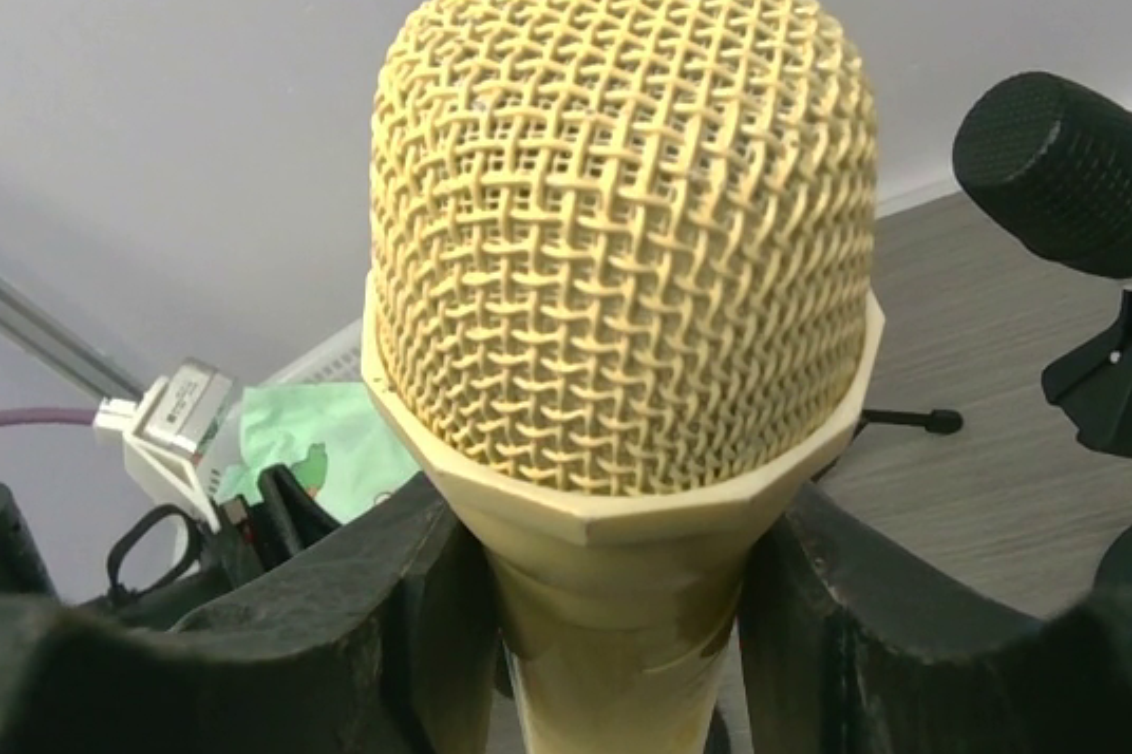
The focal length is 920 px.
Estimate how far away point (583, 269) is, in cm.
7.3
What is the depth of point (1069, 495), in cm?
51.0
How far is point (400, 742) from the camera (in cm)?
7.4
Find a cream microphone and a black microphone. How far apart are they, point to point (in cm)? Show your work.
Cream microphone: at (621, 315), depth ~ 7.3 cm
Black microphone: at (1069, 172), depth ~ 22.9 cm
Difference across the image ~ 11.7 cm
Depth difference = 22.9 - 7.3 = 15.6 cm
Distance = sqrt(difference across the image**2 + depth difference**2) = sqrt(11.7**2 + 15.6**2) = 19.5 cm
